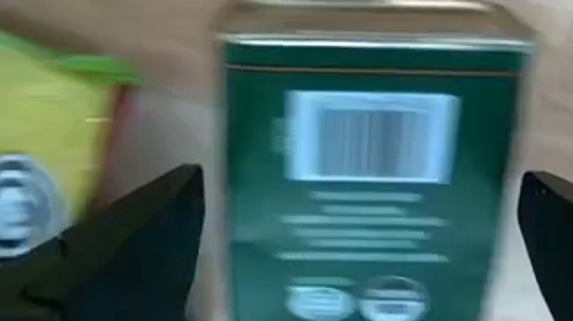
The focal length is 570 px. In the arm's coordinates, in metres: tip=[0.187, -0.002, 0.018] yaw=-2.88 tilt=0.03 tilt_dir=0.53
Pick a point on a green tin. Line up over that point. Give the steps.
Green tin: at (375, 81)
Going straight down, the gripper lands at: (365, 178)
Error right in the image ≈ 0.001 m
Error up in the image ≈ 0.020 m
Image right, in the arm's axes = (cos(yaw), sin(yaw)) = (cos(-2.88), sin(-2.88)) = (-0.966, -0.259)
Image up, in the arm's axes = (-sin(yaw), cos(yaw)) = (0.259, -0.966)
Move = error right × image right + error up × image up = 0.001 × (-0.966, -0.259) + 0.020 × (0.259, -0.966) = (0.004, -0.020) m
Goal = tip + move = (0.187, -0.002) + (0.004, -0.020) = (0.191, -0.022) m
Length of the move = √(0.004² + (-0.020)²) = 0.02040 m
Lined up to begin with (within 0.02 m)? 0.02040 ≥ 0.02, so no
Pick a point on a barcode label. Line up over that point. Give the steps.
Barcode label: at (375, 137)
Going straight down, the gripper lands at: (365, 178)
Error right in the image ≈ 0.001 m
Error up in the image ≈ 0.009 m
Image right, in the arm's axes = (cos(yaw), sin(yaw)) = (cos(-2.88), sin(-2.88)) = (-0.966, -0.259)
Image up, in the arm's axes = (-sin(yaw), cos(yaw)) = (0.259, -0.966)
Move = error right × image right + error up × image up = 0.001 × (-0.966, -0.259) + 0.009 × (0.259, -0.966) = (0.001, -0.009) m
Goal = tip + move = (0.187, -0.002) + (0.001, -0.009) = (0.188, -0.011) m
Length of the move = √(0.001² + (-0.009)²) = 0.009 m
Lined up to begin with (within 0.02 m)? 0.009 < 0.02, so yes
